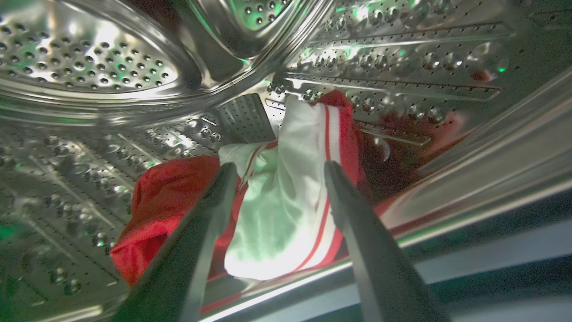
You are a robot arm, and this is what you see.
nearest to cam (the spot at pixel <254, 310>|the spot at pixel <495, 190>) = the spot at pixel <495, 190>
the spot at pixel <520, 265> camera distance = 8.5 centimeters
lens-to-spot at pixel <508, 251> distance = 8.9 centimeters
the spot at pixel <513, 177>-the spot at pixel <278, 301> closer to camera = the spot at pixel <513, 177>
